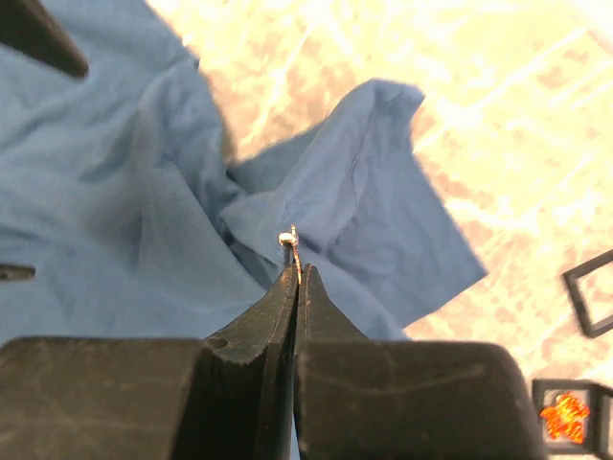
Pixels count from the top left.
**Question:** Could you estimate how far the surface at [66, 151] is from the camera? Reply in plain English.
**Answer:** The camera is 28.5 centimetres from the surface at [66, 151].

**Question:** Distance of the surface at [156, 26] from the lens? Reply in plain English.
**Answer:** Approximately 30.7 centimetres.

**Question:** What distance is the surface at [257, 447] from the camera at? Reply in plain English.
**Answer:** About 6.3 centimetres from the camera.

**Question:** Give me the range from the camera to the surface at [208, 56]. Reply in plain English.
**Answer:** About 32.0 centimetres.

